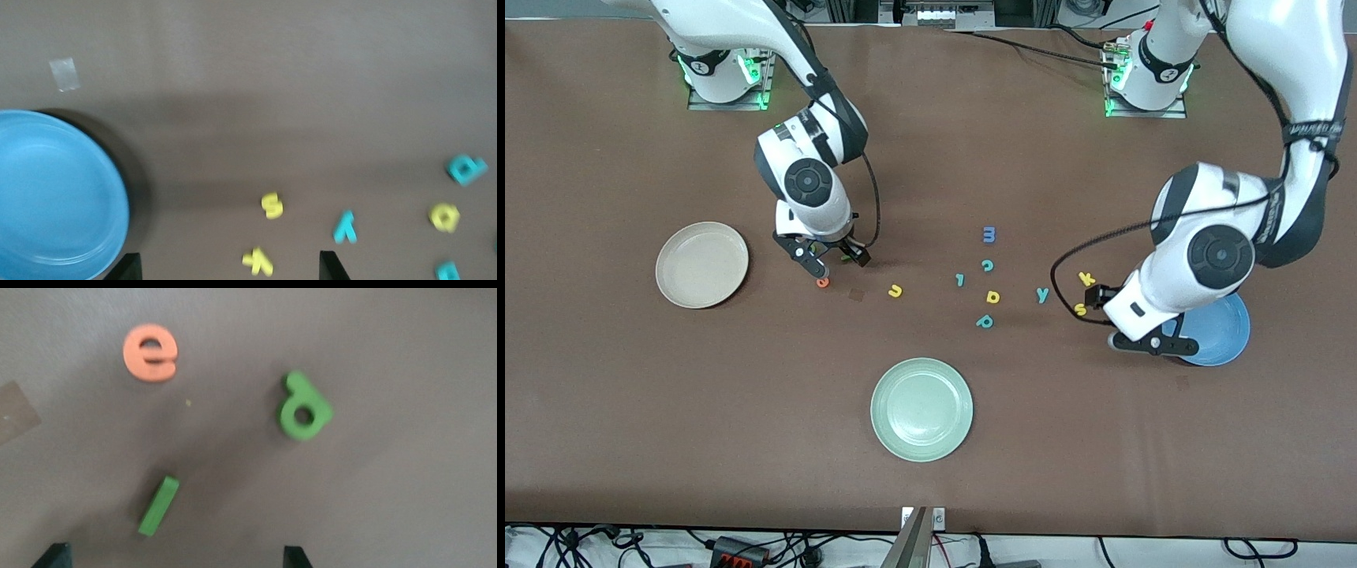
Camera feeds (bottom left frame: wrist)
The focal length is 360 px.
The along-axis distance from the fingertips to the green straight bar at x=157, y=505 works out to 2cm.
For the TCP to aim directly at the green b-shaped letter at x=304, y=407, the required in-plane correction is 6cm to the right and 6cm up.
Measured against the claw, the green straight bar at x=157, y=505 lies left.
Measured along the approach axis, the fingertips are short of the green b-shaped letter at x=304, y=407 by 3cm.
